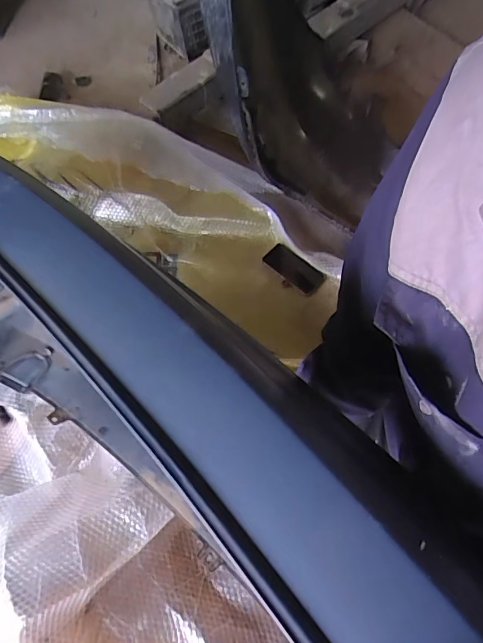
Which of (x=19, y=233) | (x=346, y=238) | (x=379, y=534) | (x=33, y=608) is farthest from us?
(x=346, y=238)

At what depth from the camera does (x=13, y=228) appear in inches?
18.08

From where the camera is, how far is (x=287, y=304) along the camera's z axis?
1040mm

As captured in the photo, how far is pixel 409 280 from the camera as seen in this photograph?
0.301 metres

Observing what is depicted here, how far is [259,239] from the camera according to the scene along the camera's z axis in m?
1.124

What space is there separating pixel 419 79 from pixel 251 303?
3.244 feet

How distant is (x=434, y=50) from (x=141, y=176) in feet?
3.544

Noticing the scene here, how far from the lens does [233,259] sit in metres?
1.109

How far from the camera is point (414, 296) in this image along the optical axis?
30.5 centimetres

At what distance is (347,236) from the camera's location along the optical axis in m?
1.059

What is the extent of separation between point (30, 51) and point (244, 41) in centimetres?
70.3

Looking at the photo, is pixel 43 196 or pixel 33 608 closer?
pixel 43 196

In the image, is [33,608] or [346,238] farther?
[346,238]

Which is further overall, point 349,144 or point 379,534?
point 349,144

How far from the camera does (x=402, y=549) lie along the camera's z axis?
25.4cm

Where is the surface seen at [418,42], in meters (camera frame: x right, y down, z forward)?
(0.590, -0.920, 1.430)

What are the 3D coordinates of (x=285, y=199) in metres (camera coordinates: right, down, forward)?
(0.117, -0.316, 1.110)

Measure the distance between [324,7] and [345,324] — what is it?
1.327 metres

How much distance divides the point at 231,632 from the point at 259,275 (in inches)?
30.40

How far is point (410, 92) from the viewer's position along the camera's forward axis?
130.4 cm

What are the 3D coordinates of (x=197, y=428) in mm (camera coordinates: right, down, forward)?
(-34, 84, 318)

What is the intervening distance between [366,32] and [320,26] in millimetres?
184

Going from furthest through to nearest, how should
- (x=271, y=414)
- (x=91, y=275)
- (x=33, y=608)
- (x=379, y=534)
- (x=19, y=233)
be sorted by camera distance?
1. (x=33, y=608)
2. (x=19, y=233)
3. (x=91, y=275)
4. (x=271, y=414)
5. (x=379, y=534)
